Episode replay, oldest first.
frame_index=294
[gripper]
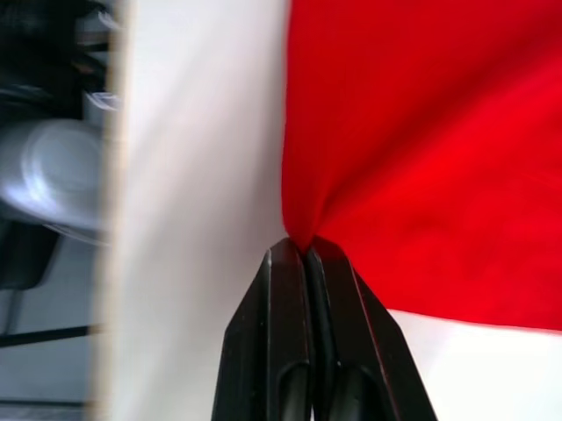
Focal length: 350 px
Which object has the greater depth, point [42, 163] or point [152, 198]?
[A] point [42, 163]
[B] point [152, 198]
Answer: A
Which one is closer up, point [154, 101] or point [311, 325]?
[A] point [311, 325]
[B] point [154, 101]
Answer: A
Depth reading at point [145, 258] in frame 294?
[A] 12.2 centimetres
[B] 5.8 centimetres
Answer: A
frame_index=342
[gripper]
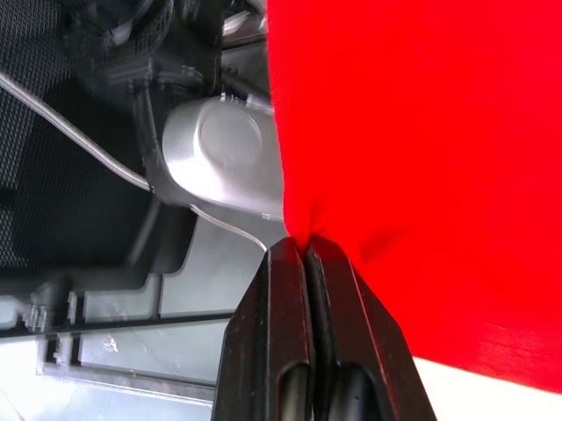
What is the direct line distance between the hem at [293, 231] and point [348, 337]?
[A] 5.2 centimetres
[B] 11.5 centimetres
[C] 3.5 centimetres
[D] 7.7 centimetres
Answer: C
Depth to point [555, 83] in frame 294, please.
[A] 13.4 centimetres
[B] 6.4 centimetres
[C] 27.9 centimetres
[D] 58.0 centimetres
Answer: A
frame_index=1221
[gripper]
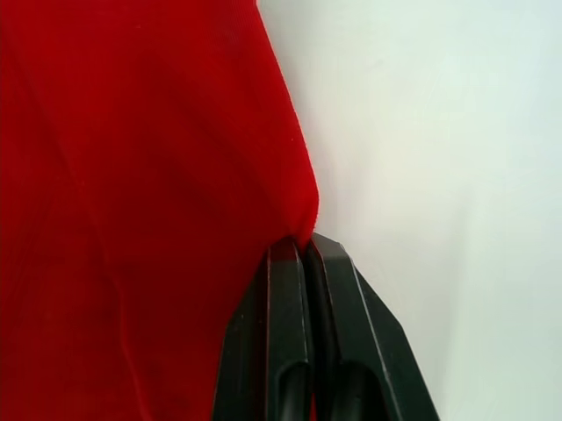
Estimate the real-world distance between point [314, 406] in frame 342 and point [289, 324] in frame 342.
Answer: 1.6 centimetres
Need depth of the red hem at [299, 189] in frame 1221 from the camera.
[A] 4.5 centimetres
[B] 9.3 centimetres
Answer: B
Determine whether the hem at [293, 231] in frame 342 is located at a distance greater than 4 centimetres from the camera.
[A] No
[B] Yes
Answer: B
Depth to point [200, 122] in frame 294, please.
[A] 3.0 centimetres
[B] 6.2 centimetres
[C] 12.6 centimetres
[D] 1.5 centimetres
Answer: C
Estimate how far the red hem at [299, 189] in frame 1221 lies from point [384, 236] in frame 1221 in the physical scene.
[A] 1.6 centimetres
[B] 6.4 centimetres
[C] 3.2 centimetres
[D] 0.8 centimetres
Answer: C
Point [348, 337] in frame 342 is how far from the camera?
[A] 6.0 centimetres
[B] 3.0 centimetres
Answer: A
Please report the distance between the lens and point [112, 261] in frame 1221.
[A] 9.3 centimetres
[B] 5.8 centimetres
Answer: A
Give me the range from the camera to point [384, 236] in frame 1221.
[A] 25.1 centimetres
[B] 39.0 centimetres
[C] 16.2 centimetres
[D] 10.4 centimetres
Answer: D
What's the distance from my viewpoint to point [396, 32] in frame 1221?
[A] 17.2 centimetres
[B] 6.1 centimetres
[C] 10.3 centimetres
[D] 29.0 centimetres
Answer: C
